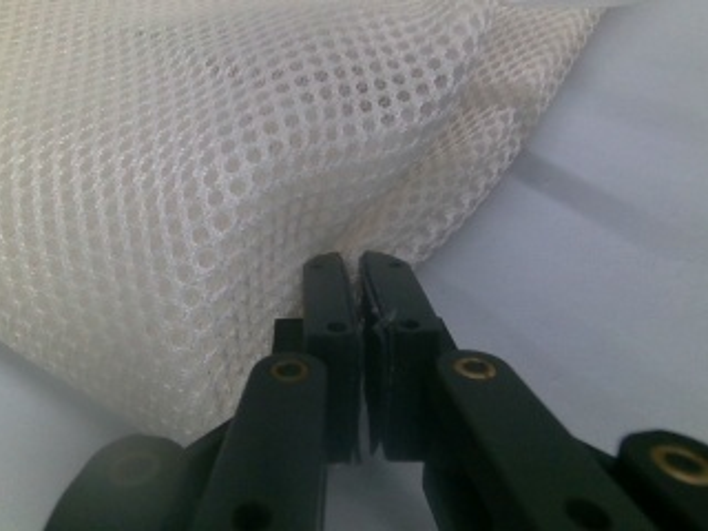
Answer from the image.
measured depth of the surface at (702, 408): 13.2 cm.
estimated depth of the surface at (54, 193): 11.1 cm.
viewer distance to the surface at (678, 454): 6.0 cm.
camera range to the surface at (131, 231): 10.7 cm.
